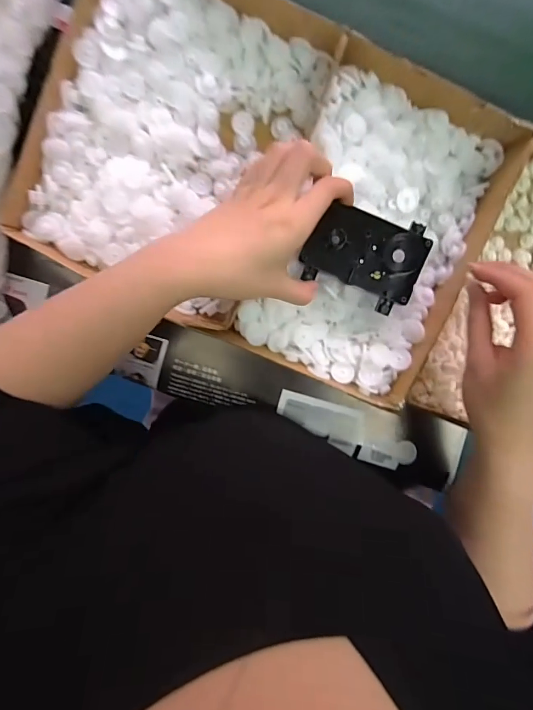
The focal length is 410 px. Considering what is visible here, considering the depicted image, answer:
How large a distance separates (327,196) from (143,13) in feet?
0.714

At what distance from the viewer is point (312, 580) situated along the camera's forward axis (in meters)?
0.363

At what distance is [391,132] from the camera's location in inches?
13.64

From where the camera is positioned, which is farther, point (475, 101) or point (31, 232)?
point (31, 232)

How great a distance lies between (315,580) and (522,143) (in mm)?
416

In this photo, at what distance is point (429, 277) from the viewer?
377 millimetres

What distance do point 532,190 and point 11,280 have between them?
49.6 centimetres

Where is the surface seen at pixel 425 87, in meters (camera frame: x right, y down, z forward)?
(0.134, -0.224, 0.334)

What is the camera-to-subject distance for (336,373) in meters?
0.368

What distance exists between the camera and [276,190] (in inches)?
11.72

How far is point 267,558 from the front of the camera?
0.362 meters

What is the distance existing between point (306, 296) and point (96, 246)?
18.8cm

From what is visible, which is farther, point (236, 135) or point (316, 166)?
point (236, 135)

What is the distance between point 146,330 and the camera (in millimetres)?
325

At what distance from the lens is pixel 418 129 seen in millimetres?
349

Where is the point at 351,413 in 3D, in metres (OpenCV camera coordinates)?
(0.089, 0.061, 0.417)

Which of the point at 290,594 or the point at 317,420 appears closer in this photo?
the point at 290,594

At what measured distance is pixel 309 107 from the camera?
0.357 m

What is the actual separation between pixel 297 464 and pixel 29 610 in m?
0.229

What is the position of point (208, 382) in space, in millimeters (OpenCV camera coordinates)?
(-57, 27, 409)

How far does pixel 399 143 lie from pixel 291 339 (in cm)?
19.9
